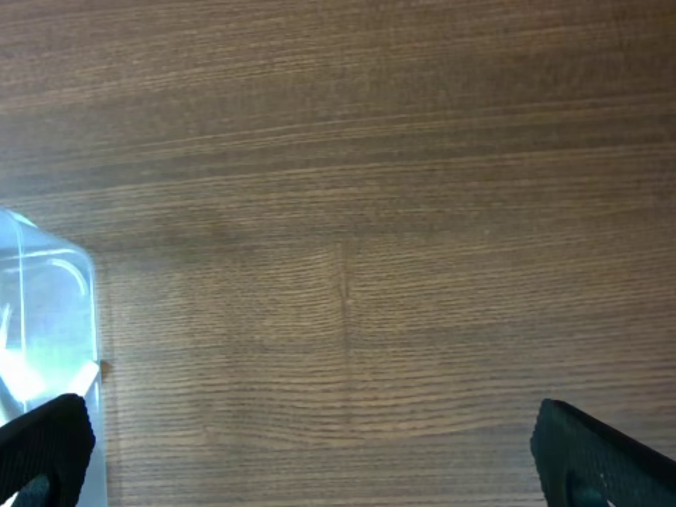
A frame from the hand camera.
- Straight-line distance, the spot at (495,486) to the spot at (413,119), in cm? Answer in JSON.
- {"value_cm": 19.3}
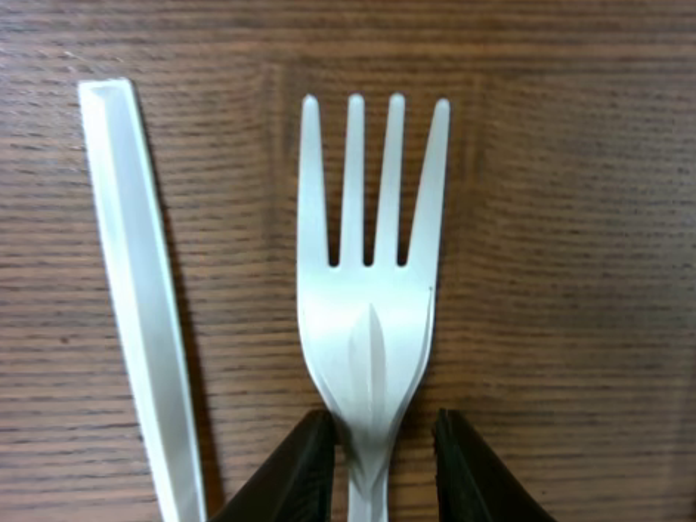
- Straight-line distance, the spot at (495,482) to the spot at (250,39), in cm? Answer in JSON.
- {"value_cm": 8.2}
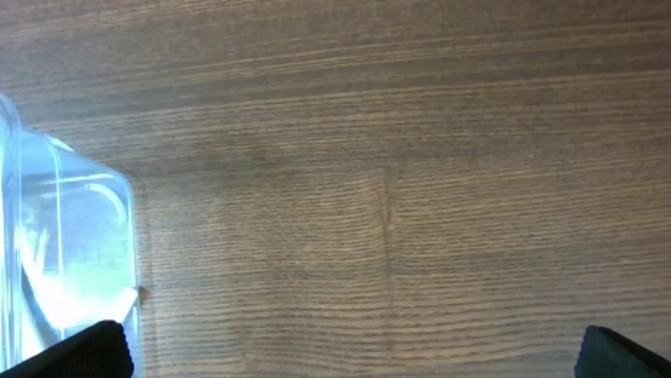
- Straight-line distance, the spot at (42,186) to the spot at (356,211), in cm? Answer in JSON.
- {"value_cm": 17.4}
